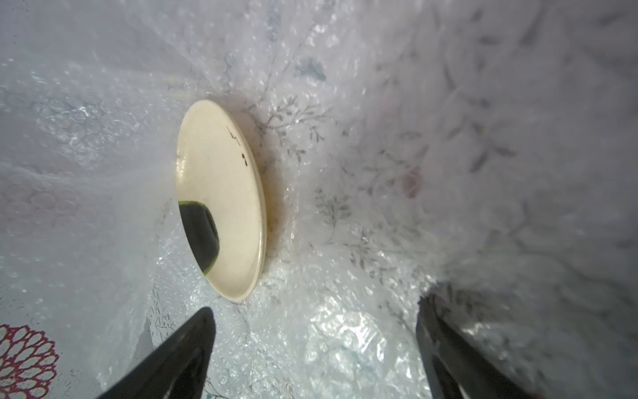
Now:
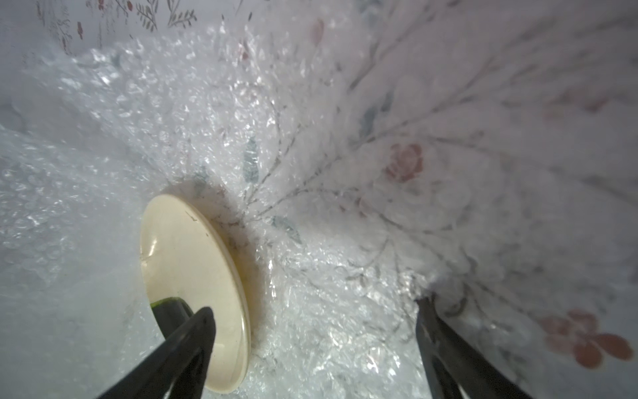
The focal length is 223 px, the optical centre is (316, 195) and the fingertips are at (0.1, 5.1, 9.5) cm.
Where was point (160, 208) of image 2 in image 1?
[202, 114]
